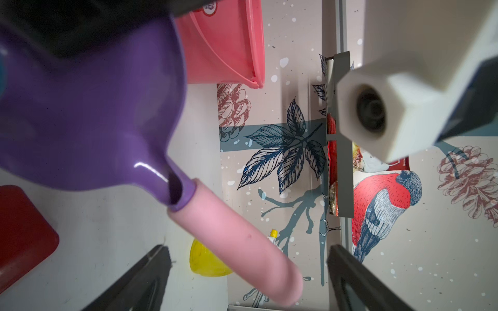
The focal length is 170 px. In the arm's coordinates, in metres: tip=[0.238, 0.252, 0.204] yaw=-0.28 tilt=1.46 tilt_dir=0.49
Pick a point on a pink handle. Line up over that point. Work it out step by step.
Pink handle: pixel (239, 244)
Going straight down, the gripper lands at: (250, 253)
Gap right in the image: about -0.024 m
Gap up in the image: about 0.008 m
Image right, in the arm's axes = (cos(yaw), sin(yaw)) = (cos(-0.28), sin(-0.28)) = (0.961, -0.276)
Image up, in the arm's axes = (-sin(yaw), cos(yaw)) = (0.276, 0.961)
Move = gap right * image right + gap up * image up = -0.024 * (0.961, -0.276) + 0.008 * (0.276, 0.961) = (-0.021, 0.014) m
New position = tip + move = (0.238, 0.252) + (-0.021, 0.014) = (0.217, 0.266) m
Distance to move = sqrt((-0.021)^2 + 0.014^2) = 0.025 m
Already lined up (within 0.02 m)? 0.025 >= 0.02, so no
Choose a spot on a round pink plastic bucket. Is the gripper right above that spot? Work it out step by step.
Round pink plastic bucket: pixel (220, 30)
Going straight down, the gripper lands at: (250, 253)
Gap right in the image: about 0.089 m (measured in the arm's xy plane; from this camera angle, the point appears left of the landing spot)
Gap up in the image: about 0.268 m
Image right, in the arm's axes = (cos(yaw), sin(yaw)) = (cos(-0.28), sin(-0.28)) = (0.961, -0.276)
Image up, in the arm's axes = (-sin(yaw), cos(yaw)) = (0.276, 0.961)
Move = gap right * image right + gap up * image up = 0.089 * (0.961, -0.276) + 0.268 * (0.276, 0.961) = (0.159, 0.233) m
New position = tip + move = (0.238, 0.252) + (0.159, 0.233) = (0.397, 0.485) m
Distance to move = sqrt(0.159^2 + 0.233^2) = 0.282 m
Lined up (within 0.02 m)? 0.282 >= 0.02, so no
